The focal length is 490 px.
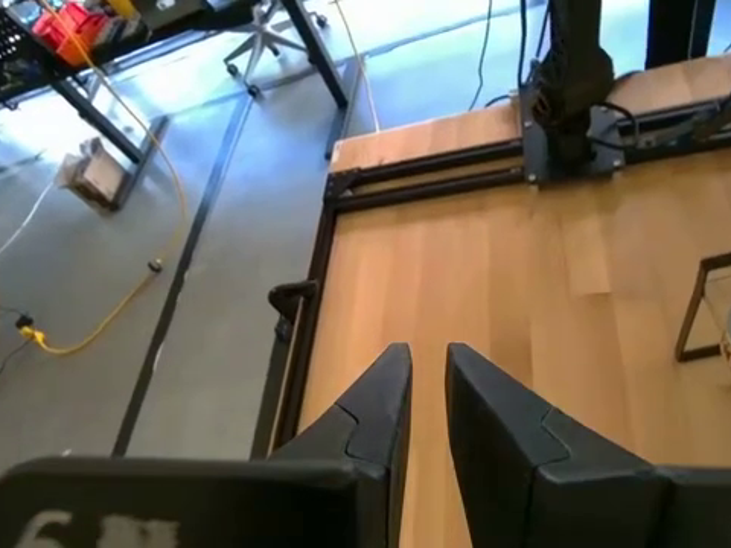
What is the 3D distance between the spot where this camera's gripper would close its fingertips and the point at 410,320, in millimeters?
540

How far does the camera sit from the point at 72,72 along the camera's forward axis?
81.96 inches

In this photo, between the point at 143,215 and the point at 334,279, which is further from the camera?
the point at 143,215

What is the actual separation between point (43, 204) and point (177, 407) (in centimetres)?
207.6

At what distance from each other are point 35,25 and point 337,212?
2076 millimetres

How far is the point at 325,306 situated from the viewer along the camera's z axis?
71.4 centimetres

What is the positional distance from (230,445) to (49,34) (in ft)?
6.017

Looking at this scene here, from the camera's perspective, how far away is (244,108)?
2.928 m

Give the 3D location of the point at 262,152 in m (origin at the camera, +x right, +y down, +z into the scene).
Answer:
(-0.534, -0.631, 2.592)

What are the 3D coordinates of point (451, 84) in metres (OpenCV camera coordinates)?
(0.406, -0.892, 2.311)

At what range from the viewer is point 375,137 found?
85.9cm

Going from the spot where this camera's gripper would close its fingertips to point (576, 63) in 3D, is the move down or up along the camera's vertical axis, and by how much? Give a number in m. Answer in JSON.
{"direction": "up", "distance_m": 0.246}

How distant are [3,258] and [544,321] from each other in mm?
3350

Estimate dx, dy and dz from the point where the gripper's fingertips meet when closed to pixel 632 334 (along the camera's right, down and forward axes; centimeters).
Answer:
(27.7, 4.5, 41.4)

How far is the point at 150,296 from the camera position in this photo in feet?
7.482

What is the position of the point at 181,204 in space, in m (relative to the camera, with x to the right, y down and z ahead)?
(-0.960, -0.363, 2.611)

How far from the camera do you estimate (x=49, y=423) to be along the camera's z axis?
2.075 metres

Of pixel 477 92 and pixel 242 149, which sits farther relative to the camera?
pixel 242 149

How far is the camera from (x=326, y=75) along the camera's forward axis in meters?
2.304

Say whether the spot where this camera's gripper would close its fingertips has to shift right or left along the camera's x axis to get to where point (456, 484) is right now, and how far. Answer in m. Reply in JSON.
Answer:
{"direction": "right", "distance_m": 0.082}

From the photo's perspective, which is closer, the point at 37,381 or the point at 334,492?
the point at 334,492

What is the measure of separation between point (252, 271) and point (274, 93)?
1.296 metres

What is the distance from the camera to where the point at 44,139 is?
11.753 ft

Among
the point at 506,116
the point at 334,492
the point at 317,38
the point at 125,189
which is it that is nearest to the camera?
the point at 334,492

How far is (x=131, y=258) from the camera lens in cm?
249.7

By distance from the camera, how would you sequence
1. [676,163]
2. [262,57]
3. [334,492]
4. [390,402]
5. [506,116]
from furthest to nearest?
[262,57]
[506,116]
[676,163]
[390,402]
[334,492]

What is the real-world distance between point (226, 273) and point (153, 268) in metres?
0.454
